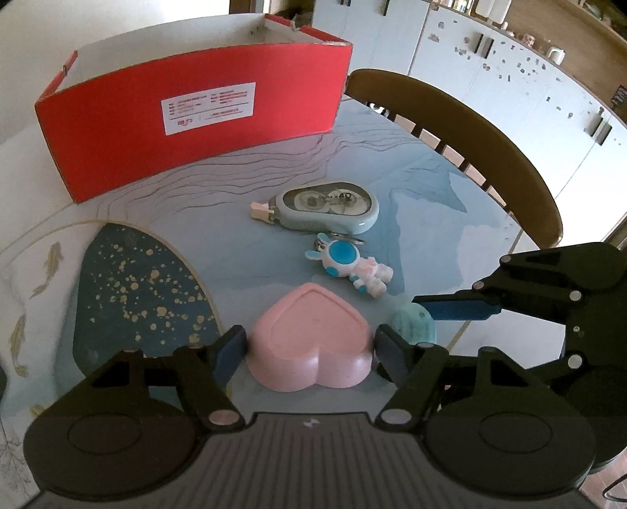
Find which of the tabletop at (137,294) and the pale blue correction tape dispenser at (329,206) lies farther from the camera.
pale blue correction tape dispenser

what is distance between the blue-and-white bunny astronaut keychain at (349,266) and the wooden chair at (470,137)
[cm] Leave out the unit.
37.1

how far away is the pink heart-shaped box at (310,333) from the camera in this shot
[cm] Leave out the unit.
14.9

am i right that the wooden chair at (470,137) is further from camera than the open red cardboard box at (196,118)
yes

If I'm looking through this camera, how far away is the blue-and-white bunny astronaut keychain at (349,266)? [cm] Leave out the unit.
18.7

